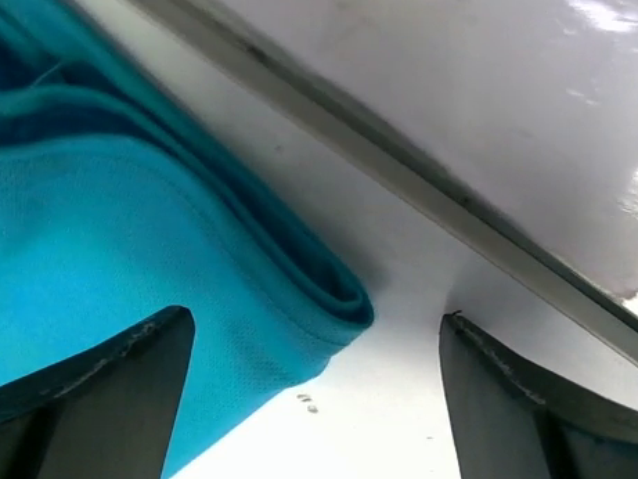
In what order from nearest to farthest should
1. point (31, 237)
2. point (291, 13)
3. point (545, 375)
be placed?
point (545, 375)
point (291, 13)
point (31, 237)

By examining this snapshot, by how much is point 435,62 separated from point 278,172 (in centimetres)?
4.9

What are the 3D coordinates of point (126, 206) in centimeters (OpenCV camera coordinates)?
(-5.2, -0.9, 15.0)

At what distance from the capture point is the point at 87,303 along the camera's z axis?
0.173 m

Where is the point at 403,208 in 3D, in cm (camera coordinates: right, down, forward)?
(2.1, -0.8, 13.6)

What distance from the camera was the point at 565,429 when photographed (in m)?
0.070

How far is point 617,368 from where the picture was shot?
0.450ft

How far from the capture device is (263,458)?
0.202 meters

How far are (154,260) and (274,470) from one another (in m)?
0.099

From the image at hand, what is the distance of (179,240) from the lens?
150 millimetres

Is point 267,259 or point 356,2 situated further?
point 267,259

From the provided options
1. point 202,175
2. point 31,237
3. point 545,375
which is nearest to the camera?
point 545,375

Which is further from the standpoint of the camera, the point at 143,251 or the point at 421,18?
the point at 143,251

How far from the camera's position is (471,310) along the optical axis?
0.470ft

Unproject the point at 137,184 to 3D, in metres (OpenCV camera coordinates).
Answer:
(-0.048, -0.014, 0.146)

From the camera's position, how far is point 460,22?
0.109 metres

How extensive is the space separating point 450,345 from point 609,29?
0.077 metres

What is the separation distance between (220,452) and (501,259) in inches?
5.36

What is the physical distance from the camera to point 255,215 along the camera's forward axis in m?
0.142

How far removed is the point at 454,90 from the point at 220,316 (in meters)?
0.087

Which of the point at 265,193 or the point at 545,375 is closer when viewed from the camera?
the point at 545,375

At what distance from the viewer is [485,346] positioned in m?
0.113

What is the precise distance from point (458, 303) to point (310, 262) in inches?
1.62
